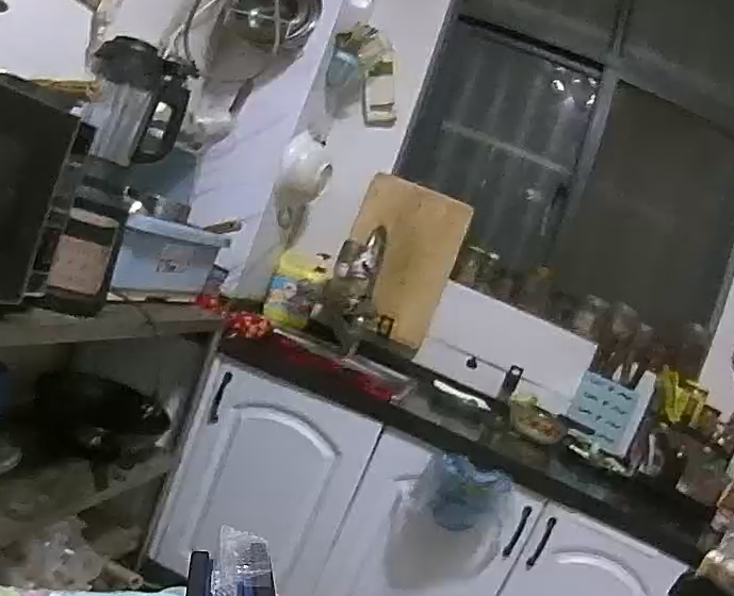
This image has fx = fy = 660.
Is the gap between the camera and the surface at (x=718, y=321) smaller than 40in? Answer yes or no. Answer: No
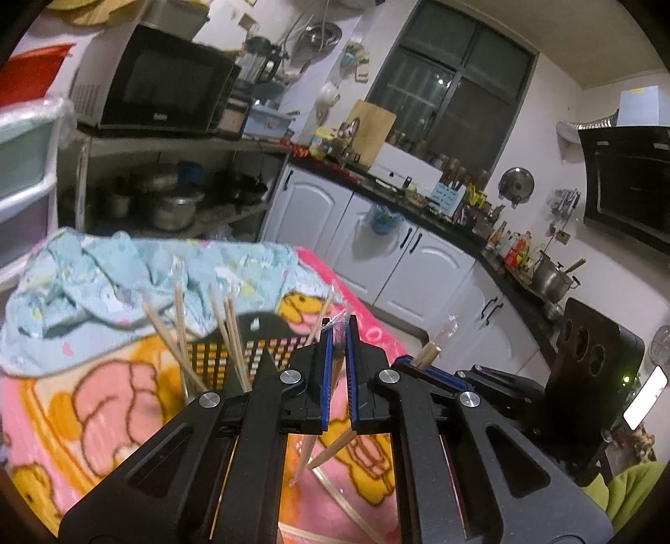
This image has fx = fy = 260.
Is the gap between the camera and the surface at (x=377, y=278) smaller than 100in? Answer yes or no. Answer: Yes
